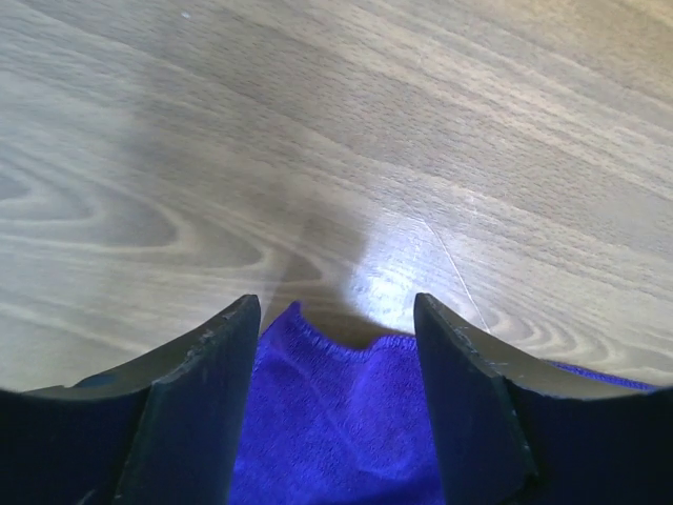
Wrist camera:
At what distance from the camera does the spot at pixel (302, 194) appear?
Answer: Depth: 17.5 centimeters.
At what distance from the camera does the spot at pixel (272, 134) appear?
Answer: Depth: 16.7 centimeters.
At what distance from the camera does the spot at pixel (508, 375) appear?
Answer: Depth: 7.7 centimeters.
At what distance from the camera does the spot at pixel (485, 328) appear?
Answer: Depth: 20.6 centimeters.
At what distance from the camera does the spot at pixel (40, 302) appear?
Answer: Depth: 16.8 centimeters.
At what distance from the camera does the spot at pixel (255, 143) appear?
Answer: Depth: 16.6 centimeters.
